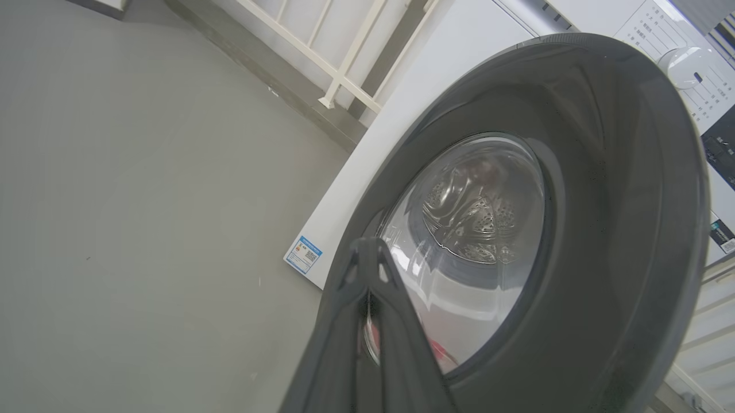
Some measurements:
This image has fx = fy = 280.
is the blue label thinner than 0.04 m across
No

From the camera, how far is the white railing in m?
Depth: 1.359 m.

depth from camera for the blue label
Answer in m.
The blue label sits about 0.732 m away.

